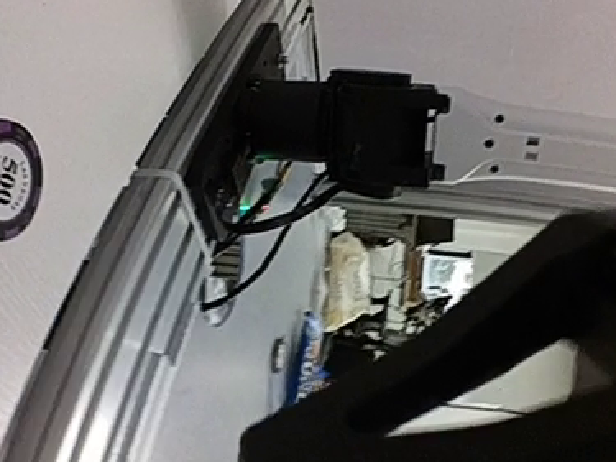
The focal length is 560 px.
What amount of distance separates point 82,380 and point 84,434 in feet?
0.09

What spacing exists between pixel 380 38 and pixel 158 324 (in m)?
0.38

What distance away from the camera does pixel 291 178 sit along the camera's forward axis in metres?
0.57

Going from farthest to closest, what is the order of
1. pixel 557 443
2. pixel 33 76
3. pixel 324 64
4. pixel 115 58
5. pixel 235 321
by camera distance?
1. pixel 324 64
2. pixel 235 321
3. pixel 115 58
4. pixel 33 76
5. pixel 557 443

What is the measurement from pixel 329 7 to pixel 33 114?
0.39 metres

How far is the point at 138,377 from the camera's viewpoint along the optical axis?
11.70 inches

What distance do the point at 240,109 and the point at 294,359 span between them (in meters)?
0.39

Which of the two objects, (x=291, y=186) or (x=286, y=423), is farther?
(x=291, y=186)

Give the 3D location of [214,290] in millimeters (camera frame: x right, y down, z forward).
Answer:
(-69, 43, 409)

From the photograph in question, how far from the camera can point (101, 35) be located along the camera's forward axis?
253 mm

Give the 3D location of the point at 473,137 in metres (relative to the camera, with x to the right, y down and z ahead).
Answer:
(0.109, -0.063, 0.356)

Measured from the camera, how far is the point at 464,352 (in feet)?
0.27

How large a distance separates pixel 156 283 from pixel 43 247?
0.307 ft

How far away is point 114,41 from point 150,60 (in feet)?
0.13

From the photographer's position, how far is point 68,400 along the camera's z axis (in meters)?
0.24

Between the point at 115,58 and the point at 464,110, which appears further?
the point at 464,110

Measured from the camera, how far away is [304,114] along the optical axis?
1.283 feet

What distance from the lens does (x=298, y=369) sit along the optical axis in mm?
687

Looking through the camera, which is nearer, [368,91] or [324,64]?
[368,91]

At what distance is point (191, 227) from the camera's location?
0.36 m

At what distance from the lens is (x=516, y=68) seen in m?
0.54

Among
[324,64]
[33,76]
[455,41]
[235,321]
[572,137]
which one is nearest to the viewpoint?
[33,76]

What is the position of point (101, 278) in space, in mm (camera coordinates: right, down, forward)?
(-105, 23, 270)
